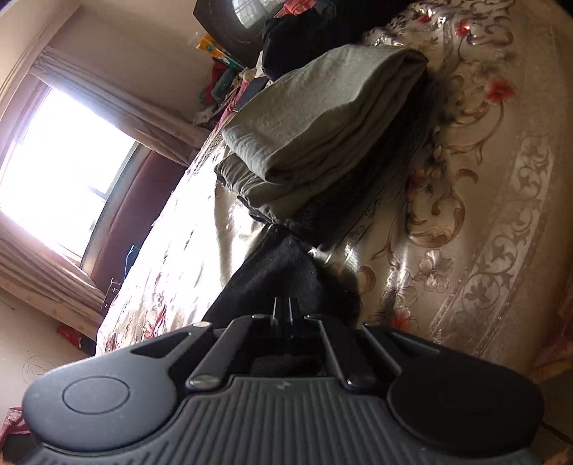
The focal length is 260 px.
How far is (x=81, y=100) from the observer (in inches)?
62.83

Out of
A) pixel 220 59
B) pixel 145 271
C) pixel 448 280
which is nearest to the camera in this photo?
pixel 448 280

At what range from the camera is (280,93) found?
0.960ft

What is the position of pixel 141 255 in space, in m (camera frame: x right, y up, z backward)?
(-0.638, -0.074, -1.089)

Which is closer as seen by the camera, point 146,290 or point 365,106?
point 365,106

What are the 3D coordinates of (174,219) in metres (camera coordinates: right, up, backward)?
(-0.329, 0.062, -0.769)

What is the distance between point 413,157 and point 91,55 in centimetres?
277.1

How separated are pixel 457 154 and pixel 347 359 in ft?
0.487

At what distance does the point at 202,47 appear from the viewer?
145.4 centimetres

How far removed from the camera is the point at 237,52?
1298mm

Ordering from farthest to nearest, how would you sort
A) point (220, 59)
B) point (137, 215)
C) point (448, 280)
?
point (137, 215) > point (220, 59) > point (448, 280)

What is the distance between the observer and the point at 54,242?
1955 millimetres

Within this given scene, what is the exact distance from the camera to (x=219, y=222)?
1.342 ft

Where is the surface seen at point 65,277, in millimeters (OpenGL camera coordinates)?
(-1983, -346, -1809)

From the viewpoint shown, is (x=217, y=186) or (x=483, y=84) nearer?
(x=483, y=84)

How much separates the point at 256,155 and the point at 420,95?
160 mm

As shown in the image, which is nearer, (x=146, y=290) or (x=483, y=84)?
(x=483, y=84)

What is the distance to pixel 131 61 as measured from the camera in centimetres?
166.1

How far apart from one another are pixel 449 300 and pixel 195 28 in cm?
209.2

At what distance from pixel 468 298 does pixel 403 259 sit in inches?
2.02

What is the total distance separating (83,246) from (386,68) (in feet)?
9.470

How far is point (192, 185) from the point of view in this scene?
0.783 m

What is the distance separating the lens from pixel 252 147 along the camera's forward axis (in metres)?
0.224
